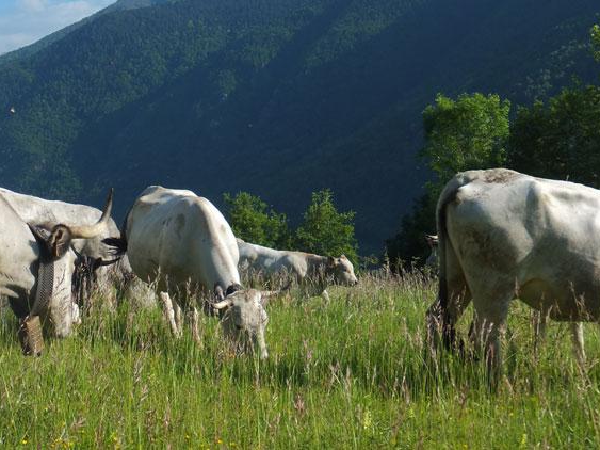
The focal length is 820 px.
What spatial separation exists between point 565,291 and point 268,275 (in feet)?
50.3

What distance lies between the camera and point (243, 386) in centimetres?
608

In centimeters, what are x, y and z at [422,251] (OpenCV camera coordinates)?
(823, 177, 5668)

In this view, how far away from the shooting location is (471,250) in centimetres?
754

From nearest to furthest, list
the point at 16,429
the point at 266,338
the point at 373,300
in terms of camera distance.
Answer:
the point at 16,429, the point at 266,338, the point at 373,300

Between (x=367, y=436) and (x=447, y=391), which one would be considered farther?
(x=447, y=391)

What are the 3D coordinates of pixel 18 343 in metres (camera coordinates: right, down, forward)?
(-2.60, 1.10, 7.36)

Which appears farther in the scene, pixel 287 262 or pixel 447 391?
pixel 287 262

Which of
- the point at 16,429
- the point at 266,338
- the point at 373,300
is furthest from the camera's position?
the point at 373,300

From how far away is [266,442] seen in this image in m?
4.72

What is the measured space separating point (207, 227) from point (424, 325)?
3.34 metres

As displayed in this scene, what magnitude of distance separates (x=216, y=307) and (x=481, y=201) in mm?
3003

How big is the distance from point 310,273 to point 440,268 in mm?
15731

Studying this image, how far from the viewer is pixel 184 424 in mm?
5019

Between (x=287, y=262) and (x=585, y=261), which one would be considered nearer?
(x=585, y=261)

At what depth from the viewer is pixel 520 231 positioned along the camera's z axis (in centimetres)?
742

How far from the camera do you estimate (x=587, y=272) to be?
750 centimetres

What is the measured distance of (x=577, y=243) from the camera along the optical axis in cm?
749

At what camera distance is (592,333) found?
396 inches

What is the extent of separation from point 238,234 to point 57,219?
191 feet

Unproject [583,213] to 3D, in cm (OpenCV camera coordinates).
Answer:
(251, -10, 762)

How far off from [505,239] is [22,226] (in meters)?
4.12

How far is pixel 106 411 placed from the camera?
16.4 feet
